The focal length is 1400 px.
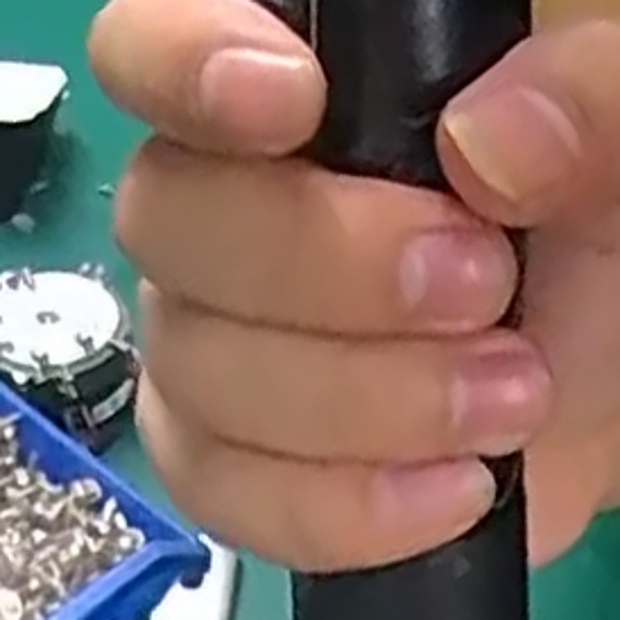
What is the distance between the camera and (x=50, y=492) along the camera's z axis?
323 mm

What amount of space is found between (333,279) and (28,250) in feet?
1.022

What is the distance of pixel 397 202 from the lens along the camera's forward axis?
16.9 centimetres

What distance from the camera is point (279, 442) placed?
18.1 cm

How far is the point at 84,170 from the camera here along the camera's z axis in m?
0.488

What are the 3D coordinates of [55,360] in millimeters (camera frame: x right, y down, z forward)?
(-68, 14, 375)

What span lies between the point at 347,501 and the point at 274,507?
0.037 ft

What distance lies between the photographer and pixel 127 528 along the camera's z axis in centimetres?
32.1

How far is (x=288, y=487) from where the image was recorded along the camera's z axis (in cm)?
18.4

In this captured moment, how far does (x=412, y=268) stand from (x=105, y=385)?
22.9 cm

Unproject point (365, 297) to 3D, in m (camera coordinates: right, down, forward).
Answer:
(0.007, -0.002, 0.169)

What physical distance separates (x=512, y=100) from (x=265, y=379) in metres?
0.046

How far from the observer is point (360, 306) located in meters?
0.169

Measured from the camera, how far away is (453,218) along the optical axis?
6.70 inches

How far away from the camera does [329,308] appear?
16.9 centimetres

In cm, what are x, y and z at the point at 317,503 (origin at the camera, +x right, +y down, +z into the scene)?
(0.1, 2.5, 18.3)
